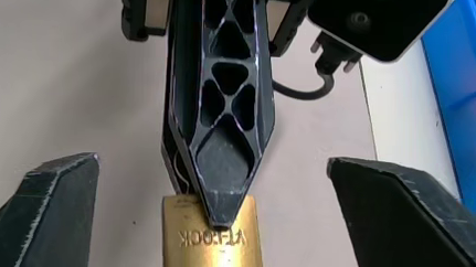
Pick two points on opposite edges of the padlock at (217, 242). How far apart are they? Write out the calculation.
Real size: about 2.7 cm
Opposite edges: (162, 244), (260, 241)
Size in the image = sqrt((260 - 162)^2 + (244 - 241)^2) = 98 px
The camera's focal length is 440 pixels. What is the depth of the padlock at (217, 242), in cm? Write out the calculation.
Depth = focal length * real size / size in the image = 440 * 2.7 / 98 = 12.1 cm
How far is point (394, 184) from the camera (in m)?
0.077
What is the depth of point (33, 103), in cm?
20.1
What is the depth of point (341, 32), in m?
0.180
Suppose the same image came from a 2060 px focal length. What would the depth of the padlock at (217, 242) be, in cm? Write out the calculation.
Depth = focal length * real size / size in the image = 2060 * 2.7 / 98 = 56.8 cm
